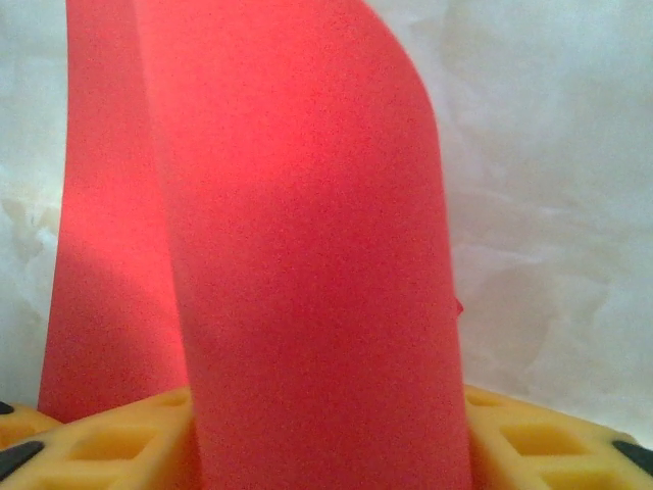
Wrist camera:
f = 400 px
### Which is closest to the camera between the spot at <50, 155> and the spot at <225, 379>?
The spot at <225, 379>.

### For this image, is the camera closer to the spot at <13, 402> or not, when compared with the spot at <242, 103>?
No.

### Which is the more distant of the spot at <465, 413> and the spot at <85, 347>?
The spot at <85, 347>.

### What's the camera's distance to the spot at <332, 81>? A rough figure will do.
Approximately 59 millimeters.

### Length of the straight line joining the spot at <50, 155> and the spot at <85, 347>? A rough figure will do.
Approximately 64 millimeters.

